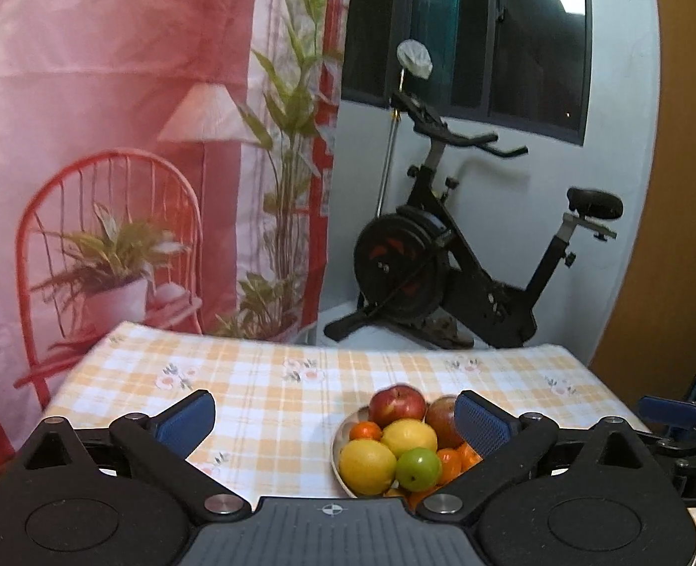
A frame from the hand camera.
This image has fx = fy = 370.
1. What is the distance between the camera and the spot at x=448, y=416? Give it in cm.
The depth is 40.3 centimeters.
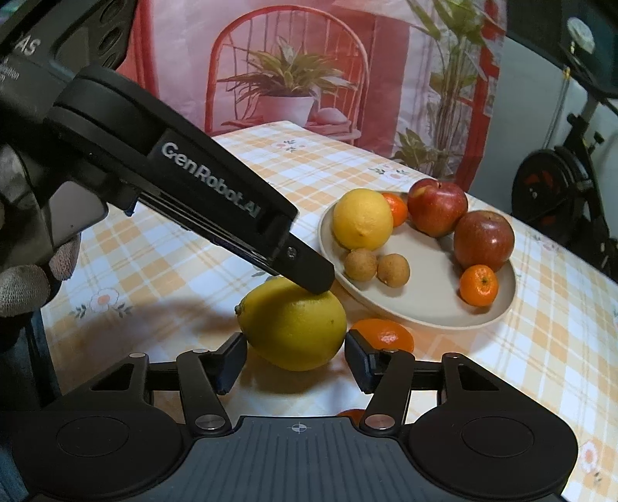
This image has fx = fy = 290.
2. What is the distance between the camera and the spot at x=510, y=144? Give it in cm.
The depth is 106.6 centimeters.
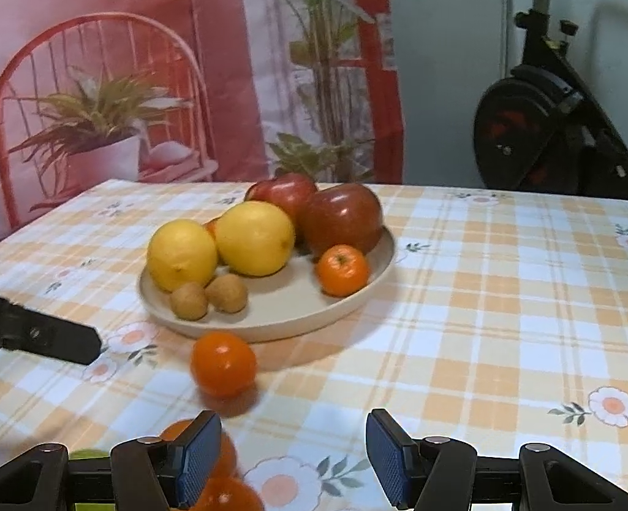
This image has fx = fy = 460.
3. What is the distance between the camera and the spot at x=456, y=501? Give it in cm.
The depth is 6.7 centimeters.
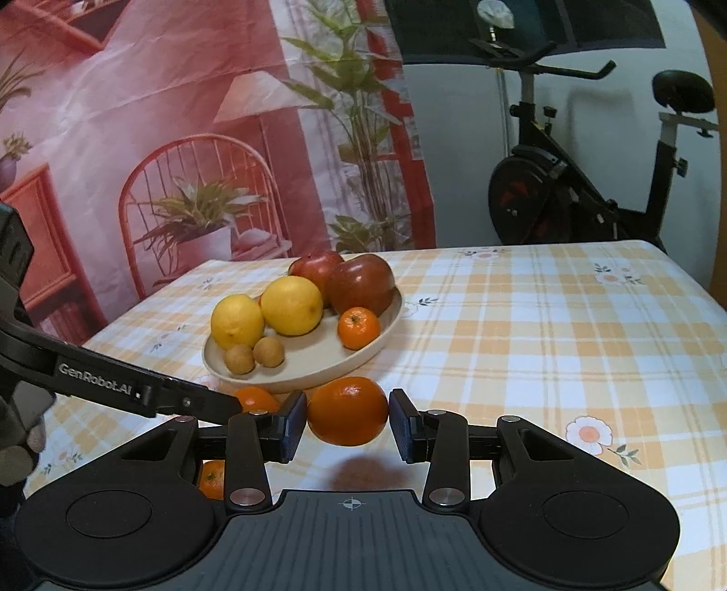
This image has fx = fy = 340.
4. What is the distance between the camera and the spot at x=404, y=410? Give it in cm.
The depth is 11.2 centimeters.
